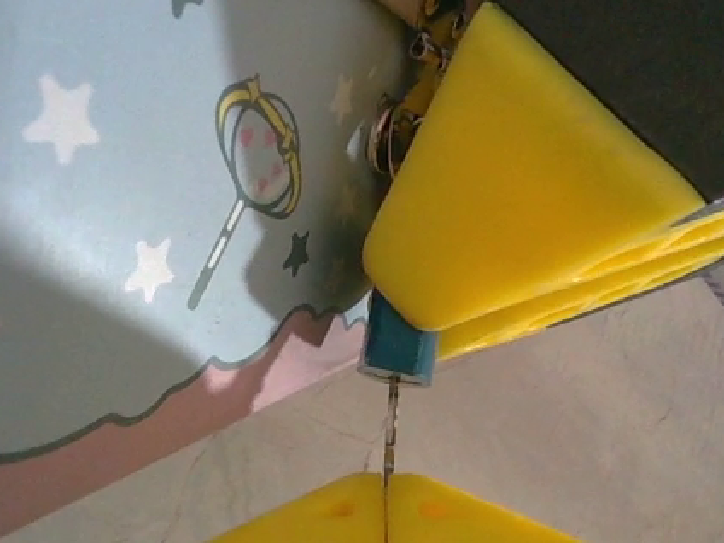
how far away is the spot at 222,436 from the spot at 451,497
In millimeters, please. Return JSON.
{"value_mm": 143}
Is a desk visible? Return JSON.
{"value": true}
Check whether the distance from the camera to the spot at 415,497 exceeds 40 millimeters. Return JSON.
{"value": true}
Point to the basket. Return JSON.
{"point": null}
